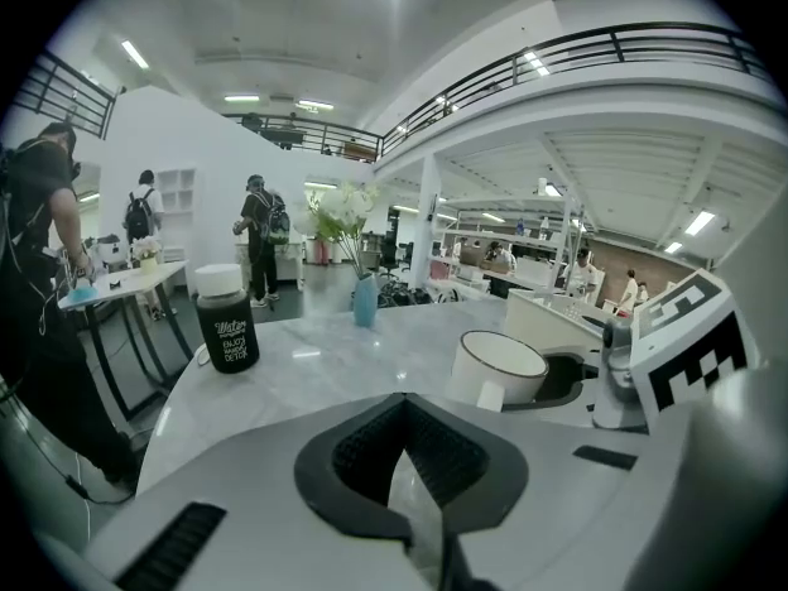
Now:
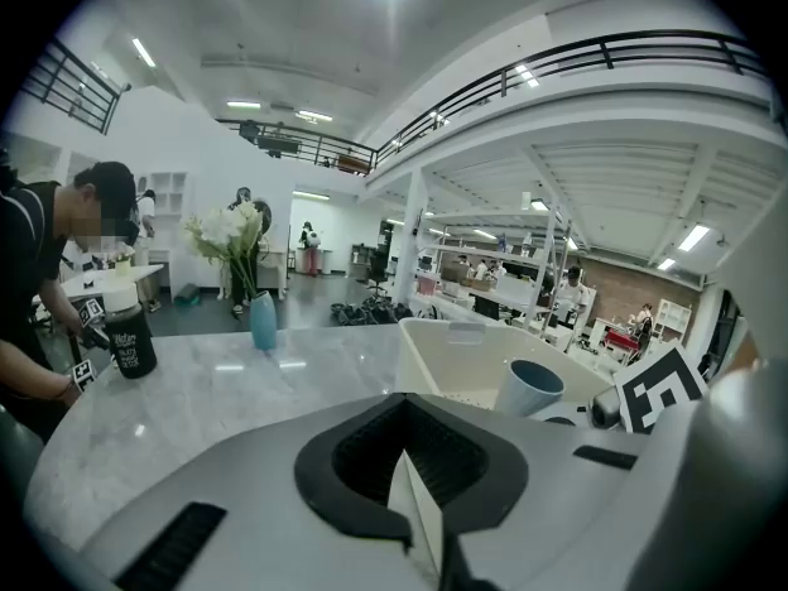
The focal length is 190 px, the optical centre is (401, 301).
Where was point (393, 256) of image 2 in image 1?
[401, 243]
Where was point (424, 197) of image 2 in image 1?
[438, 183]
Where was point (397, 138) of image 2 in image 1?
[403, 124]
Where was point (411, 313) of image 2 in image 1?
[429, 298]
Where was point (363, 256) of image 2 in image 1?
[372, 244]
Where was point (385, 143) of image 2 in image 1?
[391, 129]
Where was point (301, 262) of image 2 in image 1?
[312, 252]
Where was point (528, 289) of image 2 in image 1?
[546, 271]
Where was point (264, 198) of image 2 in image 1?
[276, 191]
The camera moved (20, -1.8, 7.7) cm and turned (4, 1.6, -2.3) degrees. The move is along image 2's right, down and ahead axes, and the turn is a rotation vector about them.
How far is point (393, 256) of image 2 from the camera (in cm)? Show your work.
Match in image 1: (401, 243)
Lens distortion: small
Without the rotation = (401, 243) rotated by (-4, -1.6, 2.3) degrees = (398, 257)
Disparity in x = 398 - 393 = 5 px, too small to triangulate
Estimated depth ≈ 548.4 cm
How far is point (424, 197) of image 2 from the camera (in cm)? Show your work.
Match in image 1: (438, 183)
Lens distortion: too large to triangulate
Estimated depth ≈ 275.9 cm
